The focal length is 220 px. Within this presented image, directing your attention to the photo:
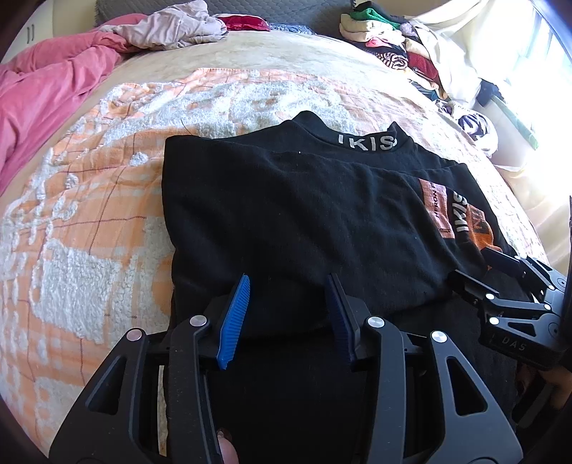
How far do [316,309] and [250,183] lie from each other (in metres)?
0.090

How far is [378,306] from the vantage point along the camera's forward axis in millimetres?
117

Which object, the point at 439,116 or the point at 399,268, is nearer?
the point at 399,268

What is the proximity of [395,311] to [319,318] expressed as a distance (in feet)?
0.175

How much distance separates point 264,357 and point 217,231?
7.6 centimetres

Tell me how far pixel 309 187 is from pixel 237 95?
222 millimetres

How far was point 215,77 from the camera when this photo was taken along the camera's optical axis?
0.318 metres

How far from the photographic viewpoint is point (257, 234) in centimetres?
12.6

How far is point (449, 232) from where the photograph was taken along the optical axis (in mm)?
175

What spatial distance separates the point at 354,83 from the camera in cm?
43.6

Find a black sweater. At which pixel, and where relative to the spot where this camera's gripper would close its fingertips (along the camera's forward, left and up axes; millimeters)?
[304,213], offset (6, -12, 43)

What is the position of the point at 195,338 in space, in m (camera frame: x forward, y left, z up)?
(0.064, 0.031, -0.038)

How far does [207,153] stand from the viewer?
0.156 m

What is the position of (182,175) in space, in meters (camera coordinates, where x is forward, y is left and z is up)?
(0.145, 0.074, 0.038)

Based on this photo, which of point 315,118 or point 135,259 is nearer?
point 135,259

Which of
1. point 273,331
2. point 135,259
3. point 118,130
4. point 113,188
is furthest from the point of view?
point 118,130

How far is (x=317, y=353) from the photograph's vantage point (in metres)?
0.105

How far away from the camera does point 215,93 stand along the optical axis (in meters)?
0.270
